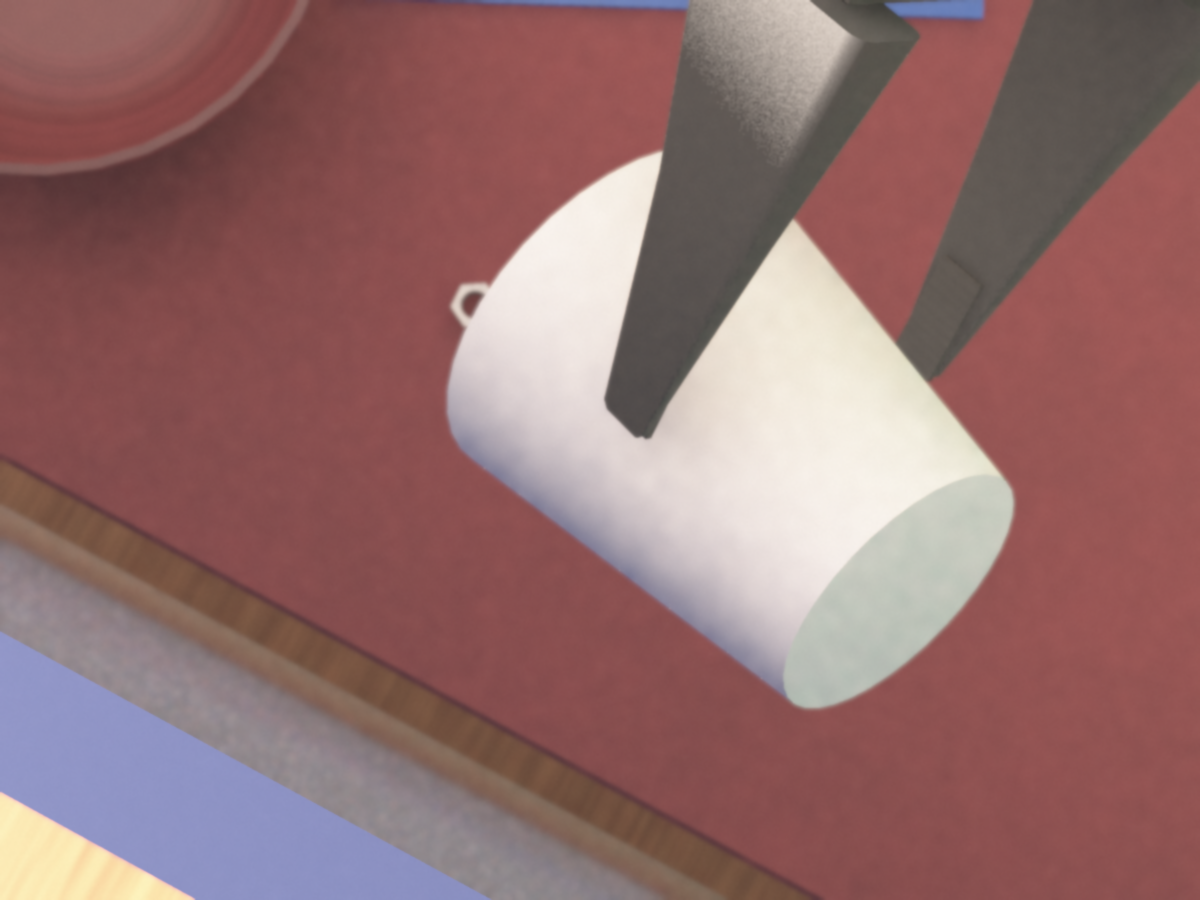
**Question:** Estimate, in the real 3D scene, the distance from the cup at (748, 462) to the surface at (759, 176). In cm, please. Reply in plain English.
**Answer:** Roughly 7.2 centimetres in a straight line.

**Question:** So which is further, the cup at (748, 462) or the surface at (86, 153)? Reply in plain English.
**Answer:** The surface at (86, 153), by depth.

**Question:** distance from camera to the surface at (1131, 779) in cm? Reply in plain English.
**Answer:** It's about 80.2 centimetres away.

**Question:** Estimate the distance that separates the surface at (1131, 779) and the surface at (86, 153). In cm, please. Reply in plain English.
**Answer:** They're about 36.8 centimetres apart.

